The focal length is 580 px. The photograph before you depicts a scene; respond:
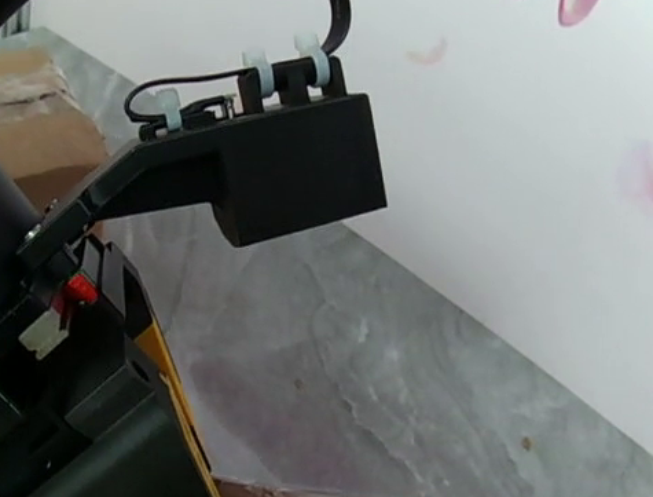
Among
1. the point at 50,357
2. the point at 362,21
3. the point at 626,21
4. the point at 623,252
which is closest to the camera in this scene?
the point at 50,357

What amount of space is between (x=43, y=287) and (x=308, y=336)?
340 millimetres

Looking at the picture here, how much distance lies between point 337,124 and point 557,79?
1.032 feet

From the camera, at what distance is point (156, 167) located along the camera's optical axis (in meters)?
0.138

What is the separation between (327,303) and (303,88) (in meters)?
0.337

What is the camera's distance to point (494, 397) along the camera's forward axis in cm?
45.8

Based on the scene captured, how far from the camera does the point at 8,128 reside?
26.0 cm

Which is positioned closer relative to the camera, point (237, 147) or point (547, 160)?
point (237, 147)

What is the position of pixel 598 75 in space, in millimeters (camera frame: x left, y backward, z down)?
(-201, -372, -124)

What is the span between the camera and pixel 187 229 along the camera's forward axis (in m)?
0.482

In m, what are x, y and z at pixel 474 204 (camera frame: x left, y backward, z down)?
(-0.124, -0.472, -0.036)

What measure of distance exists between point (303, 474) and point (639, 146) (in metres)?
0.331

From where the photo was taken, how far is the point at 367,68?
0.468 meters

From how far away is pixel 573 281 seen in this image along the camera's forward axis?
0.450 metres

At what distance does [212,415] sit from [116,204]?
0.258 meters

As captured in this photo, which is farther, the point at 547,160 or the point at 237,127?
the point at 547,160

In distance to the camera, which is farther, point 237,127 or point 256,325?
point 256,325

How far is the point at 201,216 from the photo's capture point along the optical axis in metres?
0.498

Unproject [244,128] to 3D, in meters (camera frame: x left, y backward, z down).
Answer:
(0.019, -0.135, -0.028)

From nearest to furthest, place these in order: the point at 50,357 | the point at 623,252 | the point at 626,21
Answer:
the point at 50,357 → the point at 626,21 → the point at 623,252

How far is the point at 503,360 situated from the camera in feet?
1.608

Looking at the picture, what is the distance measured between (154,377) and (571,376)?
17.80 inches

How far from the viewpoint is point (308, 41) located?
6.05 inches
